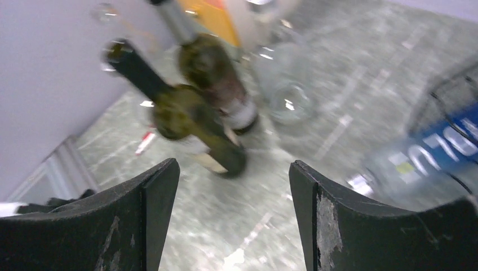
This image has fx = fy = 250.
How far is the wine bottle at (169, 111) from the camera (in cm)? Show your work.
True span ≈ 6.5 cm
Endpoints: (155, 125), (195, 89)
Span in the image = sqrt((195 - 155)^2 + (125 - 89)^2) = 54 px
Distance from the camera = focal length * true span / span in the image = 250 * 6.5 / 54 = 30.1 cm
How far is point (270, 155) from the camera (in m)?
0.44
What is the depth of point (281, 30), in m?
0.32
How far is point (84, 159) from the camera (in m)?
0.59
